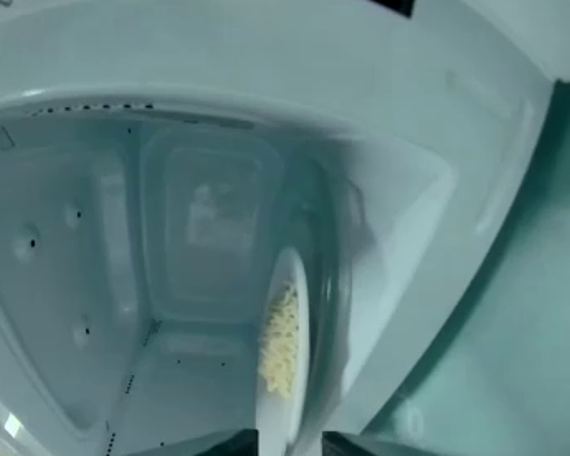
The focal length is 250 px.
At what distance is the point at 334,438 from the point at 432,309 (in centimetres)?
6.4

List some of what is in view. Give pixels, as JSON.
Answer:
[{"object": "plate", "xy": [285, 329]}, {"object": "microwave", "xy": [88, 294]}]

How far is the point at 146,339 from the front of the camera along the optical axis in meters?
0.307

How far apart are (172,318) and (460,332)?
35.9 cm

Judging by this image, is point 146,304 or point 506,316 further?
point 146,304

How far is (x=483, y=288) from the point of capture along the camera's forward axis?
84 millimetres

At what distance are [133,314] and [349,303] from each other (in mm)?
316

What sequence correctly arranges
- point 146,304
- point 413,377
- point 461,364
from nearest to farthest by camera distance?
point 461,364, point 413,377, point 146,304

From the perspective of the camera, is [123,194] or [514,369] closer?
[514,369]

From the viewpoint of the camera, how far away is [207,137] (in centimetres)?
26.3

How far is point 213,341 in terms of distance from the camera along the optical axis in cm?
33.2

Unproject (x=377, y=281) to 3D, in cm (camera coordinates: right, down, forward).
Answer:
(3.6, 2.0, 9.3)

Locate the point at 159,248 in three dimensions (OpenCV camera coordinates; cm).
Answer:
(-15.9, 2.0, 30.2)

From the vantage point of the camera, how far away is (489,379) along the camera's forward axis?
0.064 metres

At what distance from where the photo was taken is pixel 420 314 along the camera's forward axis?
7.9 cm

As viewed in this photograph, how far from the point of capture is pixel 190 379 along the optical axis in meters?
0.271

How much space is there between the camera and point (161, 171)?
27.2cm

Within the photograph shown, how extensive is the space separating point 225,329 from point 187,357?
2.75 inches
